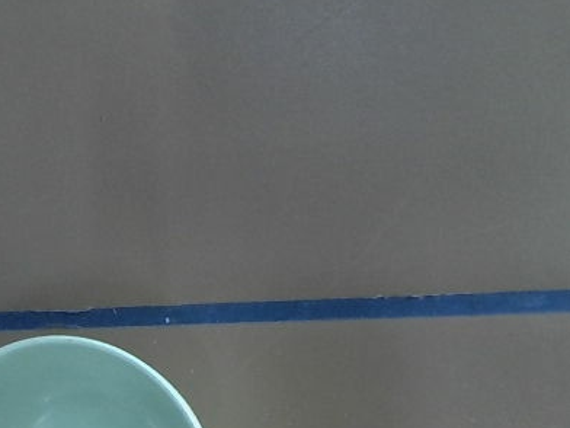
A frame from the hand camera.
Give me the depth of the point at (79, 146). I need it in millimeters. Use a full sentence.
The z-distance from the camera to the point at (79, 146) is 341 mm.
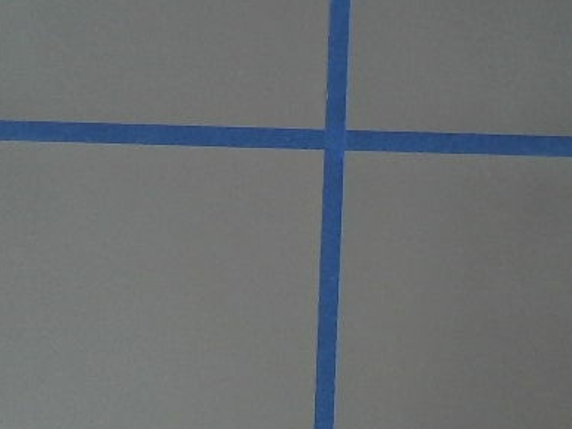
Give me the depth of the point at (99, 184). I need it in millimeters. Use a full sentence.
The z-distance from the camera to the point at (99, 184) is 342 mm.
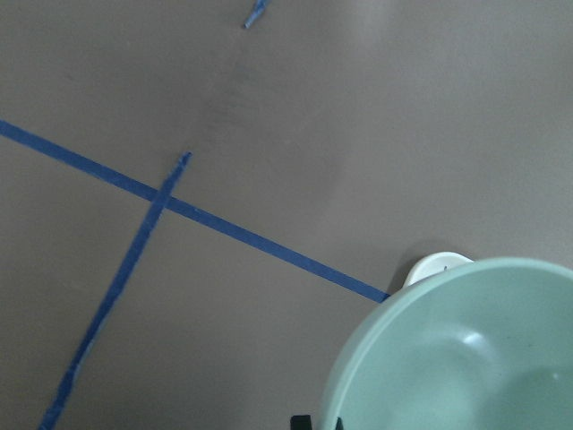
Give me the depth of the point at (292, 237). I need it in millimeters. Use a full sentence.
The z-distance from the camera to the point at (292, 237) is 328 mm.
